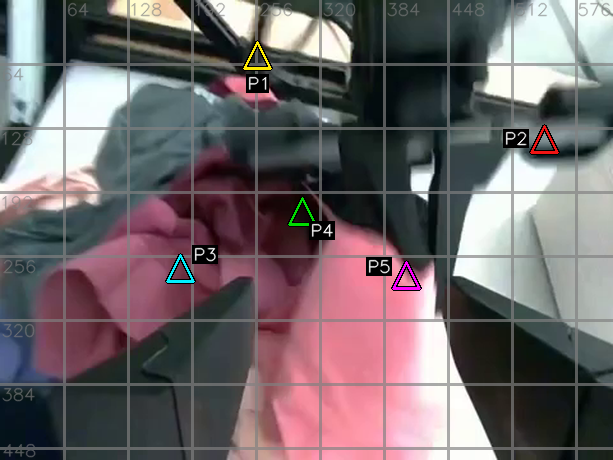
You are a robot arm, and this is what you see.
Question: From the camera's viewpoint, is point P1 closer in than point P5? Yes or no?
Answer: No.

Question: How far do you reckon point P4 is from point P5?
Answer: 15.3 cm.

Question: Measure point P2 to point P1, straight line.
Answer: 35.8 cm.

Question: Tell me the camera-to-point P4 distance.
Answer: 32.5 cm.

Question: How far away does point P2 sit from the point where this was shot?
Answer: 20.0 cm.

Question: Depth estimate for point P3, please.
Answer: 27.7 cm.

